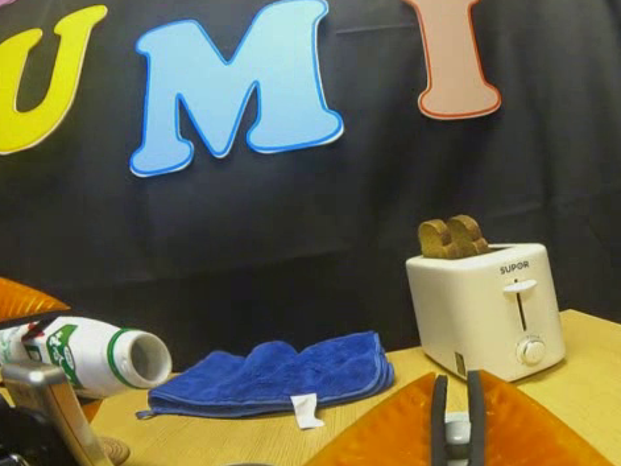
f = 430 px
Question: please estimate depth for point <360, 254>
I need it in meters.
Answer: 0.605 m

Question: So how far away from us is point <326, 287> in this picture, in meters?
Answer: 0.606 m

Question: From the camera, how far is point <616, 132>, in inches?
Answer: 18.4 in

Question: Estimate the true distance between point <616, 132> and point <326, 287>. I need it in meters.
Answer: 0.495 m

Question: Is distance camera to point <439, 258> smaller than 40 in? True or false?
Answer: true

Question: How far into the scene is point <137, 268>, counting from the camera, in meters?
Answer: 0.617 m

